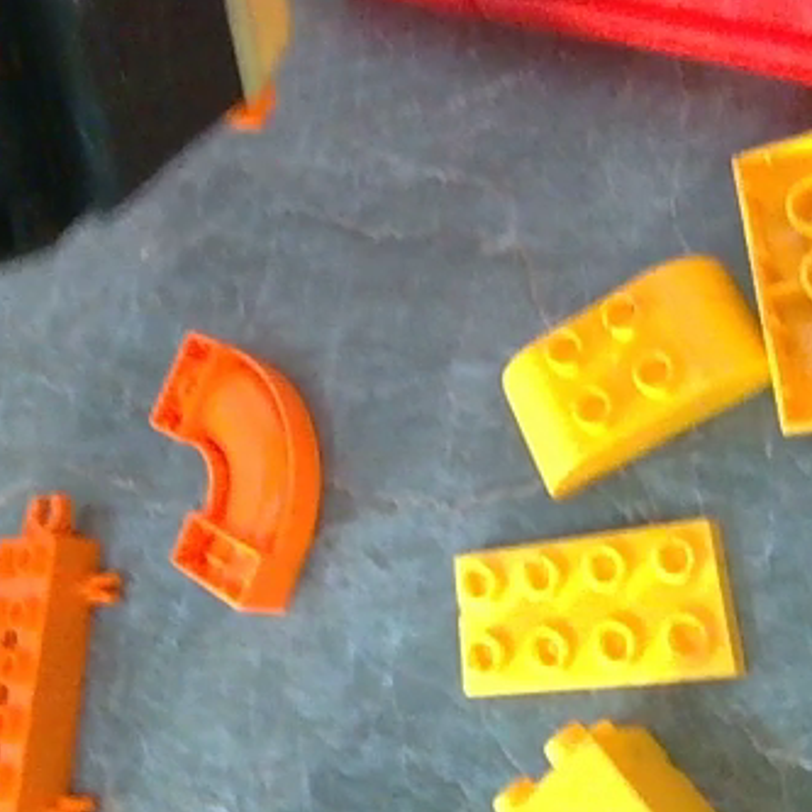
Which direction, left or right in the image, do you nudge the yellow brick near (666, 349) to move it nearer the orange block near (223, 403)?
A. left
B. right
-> A
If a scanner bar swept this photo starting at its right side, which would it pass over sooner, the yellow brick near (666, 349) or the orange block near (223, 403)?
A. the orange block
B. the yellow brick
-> B
